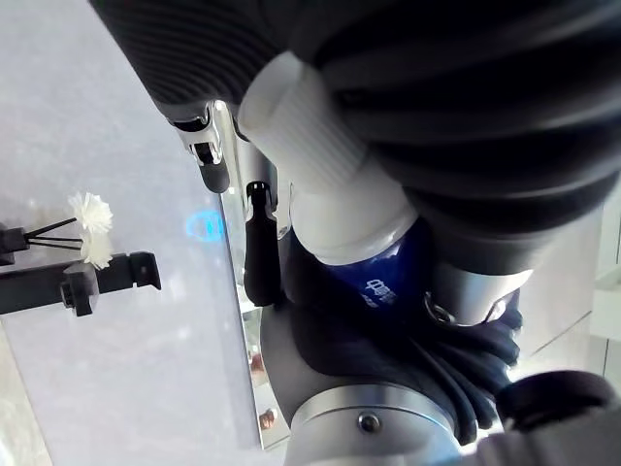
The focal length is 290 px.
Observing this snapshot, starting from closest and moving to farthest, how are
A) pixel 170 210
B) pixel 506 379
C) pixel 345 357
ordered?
pixel 345 357 → pixel 506 379 → pixel 170 210

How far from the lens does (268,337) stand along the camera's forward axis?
0.096 m

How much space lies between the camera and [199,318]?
0.633 meters

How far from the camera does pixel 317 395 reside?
3.08 inches

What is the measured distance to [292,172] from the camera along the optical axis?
0.238 ft

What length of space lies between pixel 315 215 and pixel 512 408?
0.086 metres

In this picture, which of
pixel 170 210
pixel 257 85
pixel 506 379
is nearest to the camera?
pixel 257 85

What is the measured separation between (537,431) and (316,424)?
5.4 cm

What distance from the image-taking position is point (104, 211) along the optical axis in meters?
0.508

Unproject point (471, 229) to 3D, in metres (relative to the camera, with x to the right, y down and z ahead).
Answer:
(0.033, -0.003, 0.063)

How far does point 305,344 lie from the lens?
0.287 ft

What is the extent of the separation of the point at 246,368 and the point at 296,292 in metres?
0.671

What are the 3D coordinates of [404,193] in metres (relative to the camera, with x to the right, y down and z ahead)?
(0.021, -0.012, 0.071)

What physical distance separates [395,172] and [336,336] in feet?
0.173

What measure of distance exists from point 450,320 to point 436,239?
28 mm

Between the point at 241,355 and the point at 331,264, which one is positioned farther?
the point at 241,355

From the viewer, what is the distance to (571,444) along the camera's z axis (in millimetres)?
65

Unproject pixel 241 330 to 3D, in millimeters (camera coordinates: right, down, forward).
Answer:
(-179, 203, 678)

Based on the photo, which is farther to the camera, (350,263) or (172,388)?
(172,388)

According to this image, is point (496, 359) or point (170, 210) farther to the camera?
point (170, 210)

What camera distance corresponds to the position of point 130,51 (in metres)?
0.061

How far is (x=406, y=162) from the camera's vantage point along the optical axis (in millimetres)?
61

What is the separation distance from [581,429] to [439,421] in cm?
3.2
